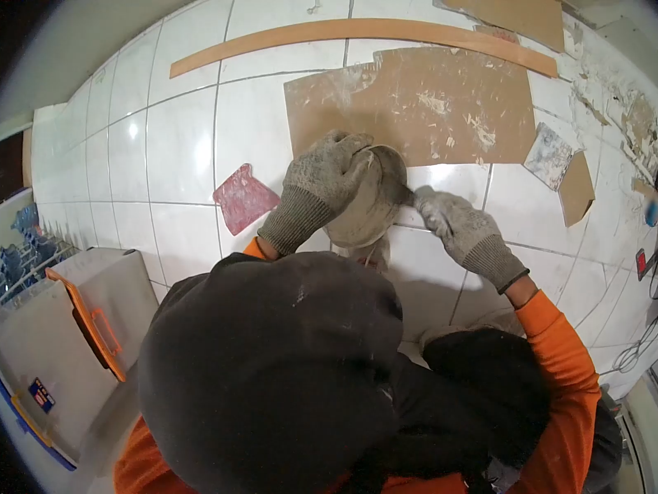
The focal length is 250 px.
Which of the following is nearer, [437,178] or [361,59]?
[361,59]

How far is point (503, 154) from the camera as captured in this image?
1.224ft

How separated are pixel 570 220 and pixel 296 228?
1.900 ft

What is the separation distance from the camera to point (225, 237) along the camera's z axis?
0.605 meters

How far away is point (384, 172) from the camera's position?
1.402ft

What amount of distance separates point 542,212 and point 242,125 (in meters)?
0.674

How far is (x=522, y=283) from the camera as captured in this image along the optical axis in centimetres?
27.3

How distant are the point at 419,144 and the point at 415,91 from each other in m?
0.103

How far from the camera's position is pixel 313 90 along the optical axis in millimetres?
418

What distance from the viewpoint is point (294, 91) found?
0.427 m

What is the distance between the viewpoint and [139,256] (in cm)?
69.2

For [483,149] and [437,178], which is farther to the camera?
[437,178]

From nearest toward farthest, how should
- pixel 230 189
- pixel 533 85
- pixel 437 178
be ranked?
pixel 533 85
pixel 230 189
pixel 437 178

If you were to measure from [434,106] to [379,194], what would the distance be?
20.0cm

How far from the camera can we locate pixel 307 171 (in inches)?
11.55

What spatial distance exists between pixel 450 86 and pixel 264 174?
408 mm

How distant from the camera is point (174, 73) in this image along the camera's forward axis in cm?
45.5

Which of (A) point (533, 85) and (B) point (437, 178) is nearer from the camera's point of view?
(A) point (533, 85)

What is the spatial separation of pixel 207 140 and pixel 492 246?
2.028 feet

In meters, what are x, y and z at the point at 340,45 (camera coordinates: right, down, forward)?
(0.010, -0.391, 0.376)

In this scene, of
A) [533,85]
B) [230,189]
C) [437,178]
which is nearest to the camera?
[533,85]

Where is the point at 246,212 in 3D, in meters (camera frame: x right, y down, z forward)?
(-0.191, -0.080, 0.558)

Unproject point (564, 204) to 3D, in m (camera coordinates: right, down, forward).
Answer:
(0.506, -0.101, 0.363)
